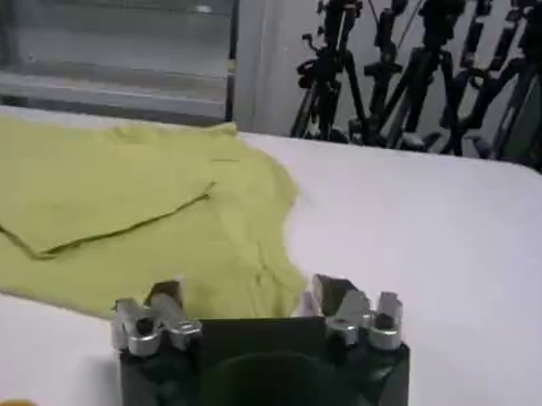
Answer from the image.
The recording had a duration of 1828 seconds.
Does the spot at pixel (284, 53) lie farther from the camera than the shirt near (97, 211)? Yes
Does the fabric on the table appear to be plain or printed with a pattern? The fabric appears to be plain, with some folds and creases.
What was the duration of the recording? 1828 seconds
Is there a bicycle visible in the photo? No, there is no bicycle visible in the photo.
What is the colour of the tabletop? The tabletop is white.
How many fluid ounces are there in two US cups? 16 US fluid ounces
Tell me how far into the scene the spot at pixel (477, 20) sits, measured from the camera. About 1078 mm
